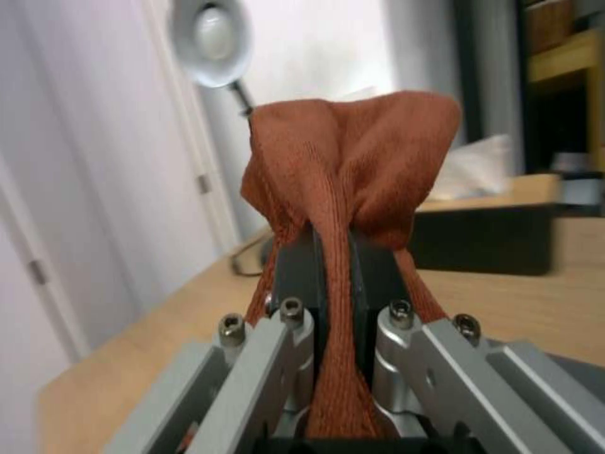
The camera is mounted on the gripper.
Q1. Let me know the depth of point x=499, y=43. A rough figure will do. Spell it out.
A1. five hundred seventy-nine millimetres

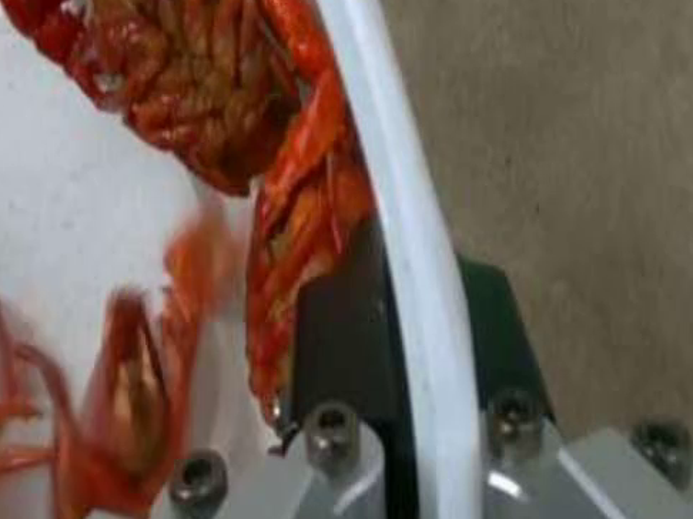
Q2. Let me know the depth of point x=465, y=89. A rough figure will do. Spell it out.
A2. seven hundred thirty-nine millimetres

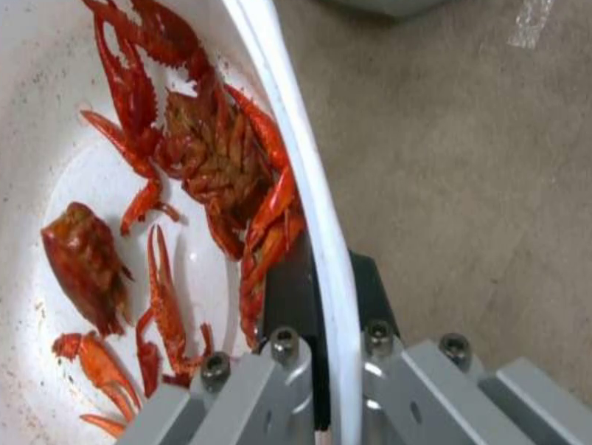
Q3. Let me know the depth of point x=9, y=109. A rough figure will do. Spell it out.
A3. one hundred eighty-five millimetres

